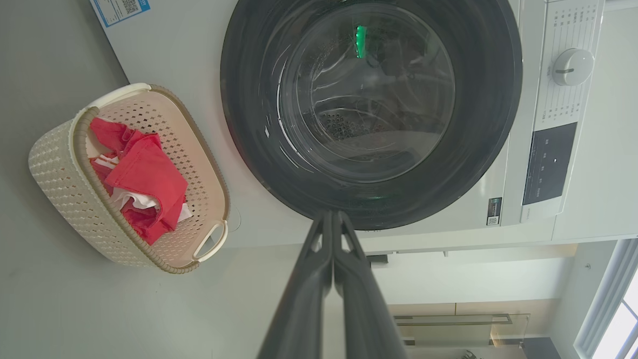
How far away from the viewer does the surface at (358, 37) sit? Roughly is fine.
The surface at (358, 37) sits about 38cm away.

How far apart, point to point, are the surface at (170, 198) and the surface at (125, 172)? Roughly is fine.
About 6cm, straight-line.

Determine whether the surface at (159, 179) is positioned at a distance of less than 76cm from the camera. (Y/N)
Y

